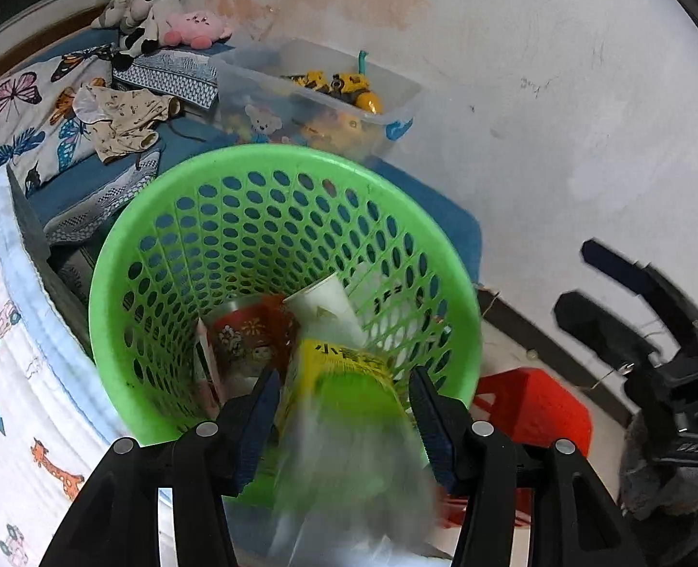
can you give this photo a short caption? robot gripper over a green basket of trash
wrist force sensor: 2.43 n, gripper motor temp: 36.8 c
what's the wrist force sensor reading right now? the wrist force sensor reads 2.43 n.
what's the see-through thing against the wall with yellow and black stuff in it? it's a clear plastic storage bin with toys in it.
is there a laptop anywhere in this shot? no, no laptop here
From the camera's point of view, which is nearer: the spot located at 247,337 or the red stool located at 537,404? the spot located at 247,337
